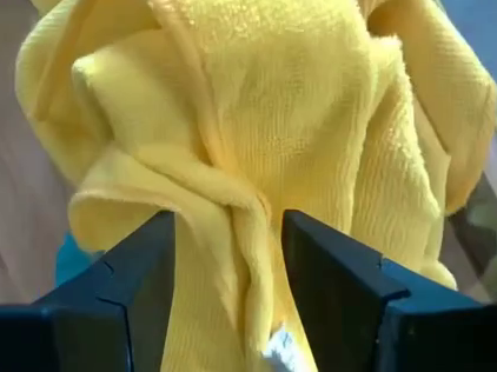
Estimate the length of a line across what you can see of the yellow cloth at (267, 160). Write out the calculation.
Physical size ≈ 17.4 cm
Endpoints: (54, 160), (485, 160)
Apparent size = 485 − 54 = 431 px
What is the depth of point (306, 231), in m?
0.09
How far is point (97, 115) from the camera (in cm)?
11.8
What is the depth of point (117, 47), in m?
0.11
